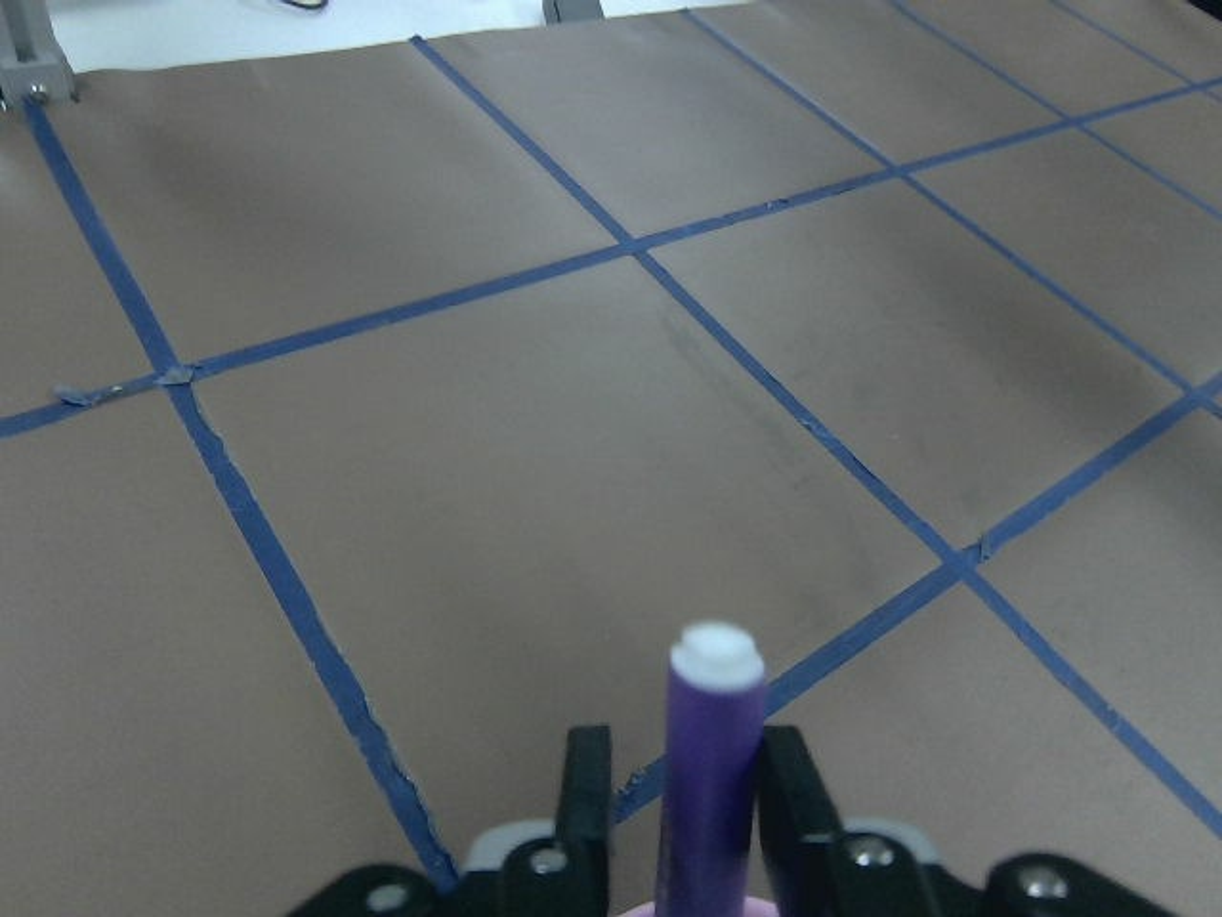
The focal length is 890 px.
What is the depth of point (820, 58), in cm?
70.7
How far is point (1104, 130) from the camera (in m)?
0.732
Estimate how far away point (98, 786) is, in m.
0.260
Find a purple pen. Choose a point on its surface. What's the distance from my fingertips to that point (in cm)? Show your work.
Where the fingertips would meet: at (684, 779), depth ≈ 16.0 cm
Purple pen: at (715, 702), depth ≈ 13.8 cm
Forward = object depth - fingertip depth = 13.8 - 16.0 = -2.2 cm
Right of the fingertips ≈ 0.3 cm
Down from the fingertips ≈ -2.0 cm
Total distance = sqrt(forward^2 + right^2 + down^2) = sqrt((-2.2)^2 + 0.3^2 + (-2.0)^2) = 3.0 cm
